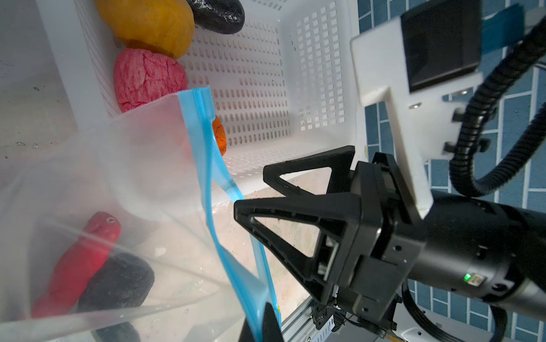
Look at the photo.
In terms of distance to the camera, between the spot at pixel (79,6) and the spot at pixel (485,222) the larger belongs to the spot at pixel (79,6).
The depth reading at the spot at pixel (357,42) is 4 inches.
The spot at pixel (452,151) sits 4 inches from the camera.
